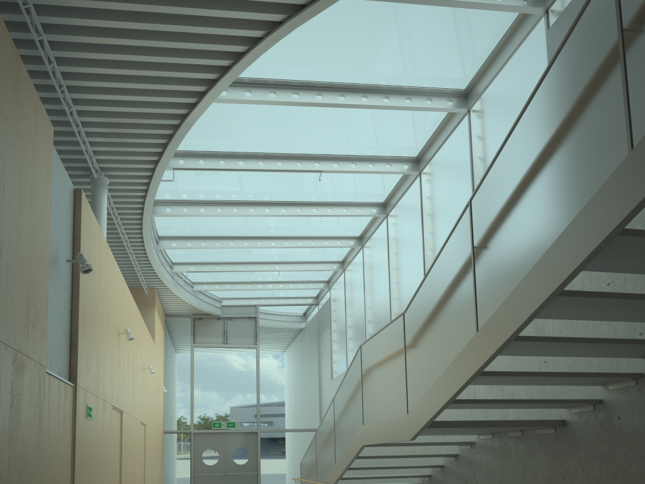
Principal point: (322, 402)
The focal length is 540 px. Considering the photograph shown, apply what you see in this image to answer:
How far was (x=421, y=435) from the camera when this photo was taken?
6525 millimetres

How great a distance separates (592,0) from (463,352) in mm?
2100

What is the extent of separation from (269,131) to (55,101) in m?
2.86

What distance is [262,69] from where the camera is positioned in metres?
6.36

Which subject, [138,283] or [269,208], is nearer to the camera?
[269,208]

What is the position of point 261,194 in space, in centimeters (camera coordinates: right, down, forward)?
(-111, -375, 965)

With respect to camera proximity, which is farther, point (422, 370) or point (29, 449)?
point (422, 370)

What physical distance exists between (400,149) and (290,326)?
888 centimetres

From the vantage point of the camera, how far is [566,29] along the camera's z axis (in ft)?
17.1

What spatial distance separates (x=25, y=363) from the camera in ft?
12.7

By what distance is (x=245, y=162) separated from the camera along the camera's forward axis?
27.2 feet

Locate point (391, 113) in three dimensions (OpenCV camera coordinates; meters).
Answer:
(0.97, -4.05, 7.51)

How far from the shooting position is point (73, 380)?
5372 millimetres

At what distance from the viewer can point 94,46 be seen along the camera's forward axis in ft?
17.1

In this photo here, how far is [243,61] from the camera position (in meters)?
5.46

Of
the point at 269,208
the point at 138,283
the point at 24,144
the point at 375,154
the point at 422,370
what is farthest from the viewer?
the point at 138,283

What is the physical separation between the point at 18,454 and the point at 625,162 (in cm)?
399

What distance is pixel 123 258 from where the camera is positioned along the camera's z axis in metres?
11.0

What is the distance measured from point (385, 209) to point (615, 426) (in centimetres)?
731

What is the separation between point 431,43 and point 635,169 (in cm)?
495

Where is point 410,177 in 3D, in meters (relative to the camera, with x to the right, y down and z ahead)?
(1.53, -3.88, 9.24)

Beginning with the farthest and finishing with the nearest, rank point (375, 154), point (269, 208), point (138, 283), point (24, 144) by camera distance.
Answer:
point (138, 283) → point (269, 208) → point (375, 154) → point (24, 144)

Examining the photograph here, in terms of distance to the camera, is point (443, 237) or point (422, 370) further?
point (443, 237)
